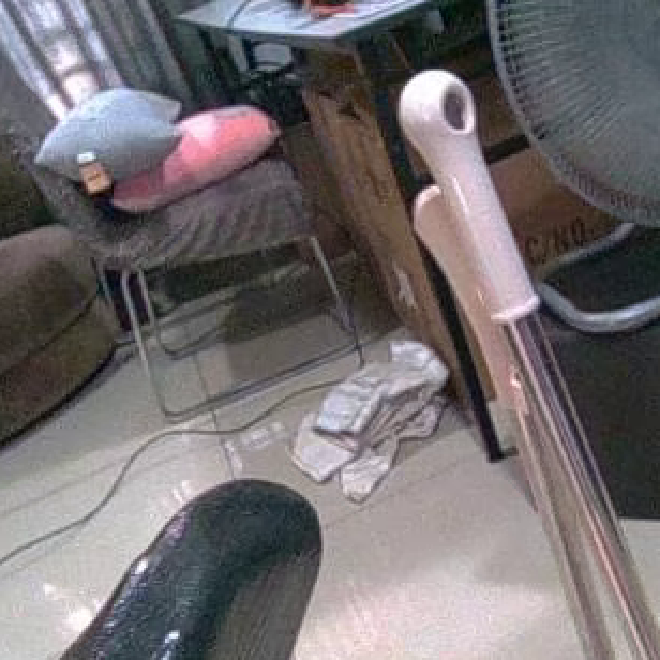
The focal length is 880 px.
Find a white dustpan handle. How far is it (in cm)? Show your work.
Pixel: (438, 103)
Opposite edges: (423, 73), (504, 321)
Span in pixels = √((504 - 423)² + (321 - 73)²) = 261 px
True span ≈ 10.5 cm
Distance = focal length × true span / span in pixels = 880 × 10.5 / 261 = 35.4 cm
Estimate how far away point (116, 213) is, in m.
1.636
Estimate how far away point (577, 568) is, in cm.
49.0
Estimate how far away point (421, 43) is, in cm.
116.7
